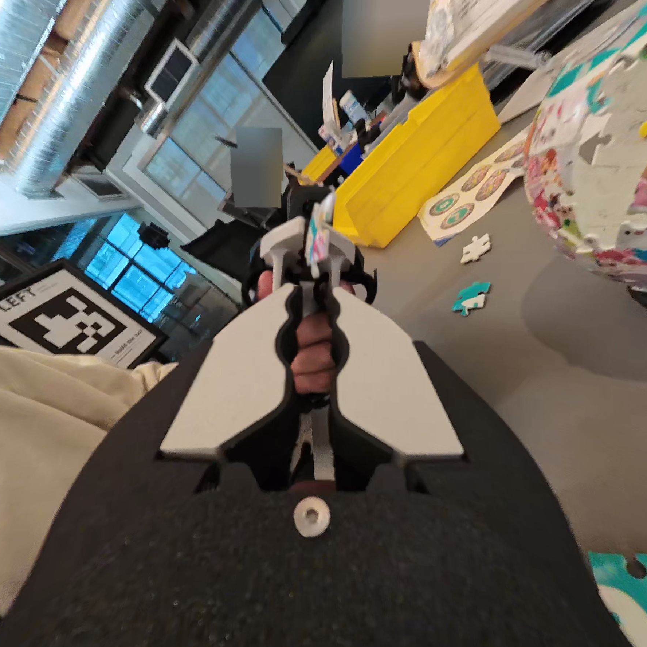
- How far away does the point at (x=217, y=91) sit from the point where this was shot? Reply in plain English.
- It's about 4.32 metres away.
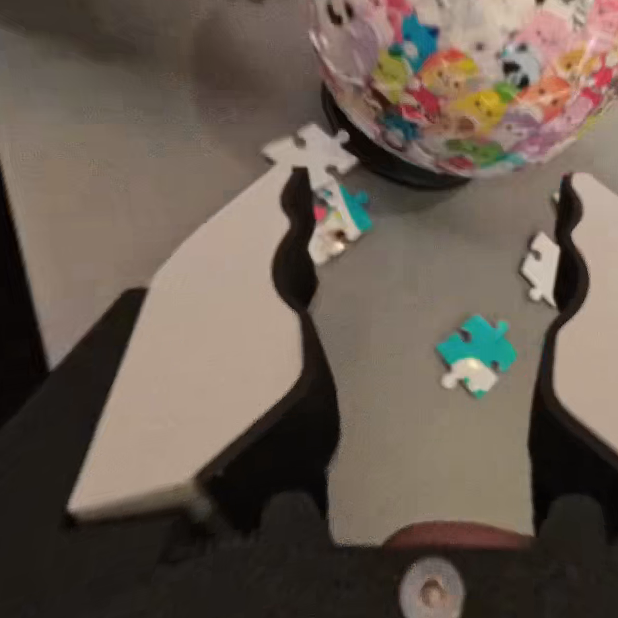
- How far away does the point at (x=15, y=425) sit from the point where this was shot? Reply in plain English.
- It's about 0.08 metres away.
